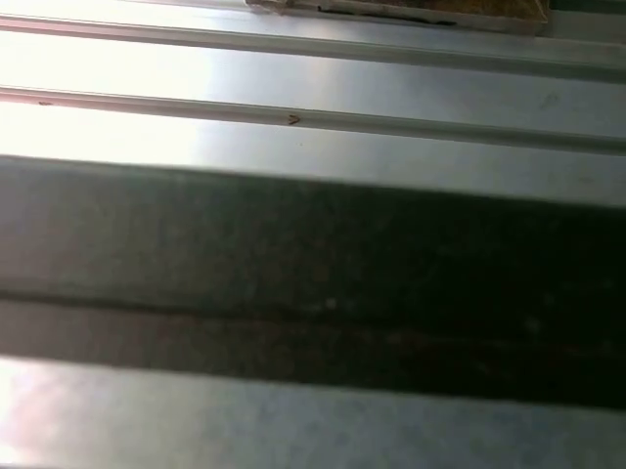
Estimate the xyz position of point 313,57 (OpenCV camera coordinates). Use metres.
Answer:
(0.002, -0.096, 0.205)

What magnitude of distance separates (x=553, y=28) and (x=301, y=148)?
0.150 m

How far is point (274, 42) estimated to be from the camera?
206mm

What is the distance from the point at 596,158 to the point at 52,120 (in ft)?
0.932

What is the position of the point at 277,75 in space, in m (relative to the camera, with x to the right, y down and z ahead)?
(-0.018, -0.086, 0.204)

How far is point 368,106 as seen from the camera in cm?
20.2

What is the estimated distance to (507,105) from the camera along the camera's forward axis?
20.2cm

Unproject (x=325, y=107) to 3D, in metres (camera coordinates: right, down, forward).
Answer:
(0.008, -0.068, 0.202)

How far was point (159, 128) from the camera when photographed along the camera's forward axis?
201 mm

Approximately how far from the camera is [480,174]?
197mm

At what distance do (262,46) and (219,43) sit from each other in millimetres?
23

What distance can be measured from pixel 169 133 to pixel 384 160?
11.2 centimetres

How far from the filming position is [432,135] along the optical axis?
202mm

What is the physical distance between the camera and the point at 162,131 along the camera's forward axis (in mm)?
201

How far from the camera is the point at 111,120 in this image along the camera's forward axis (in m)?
0.201

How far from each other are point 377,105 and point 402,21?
5.0 cm

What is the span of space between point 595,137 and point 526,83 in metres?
0.045

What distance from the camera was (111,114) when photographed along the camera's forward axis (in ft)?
0.662
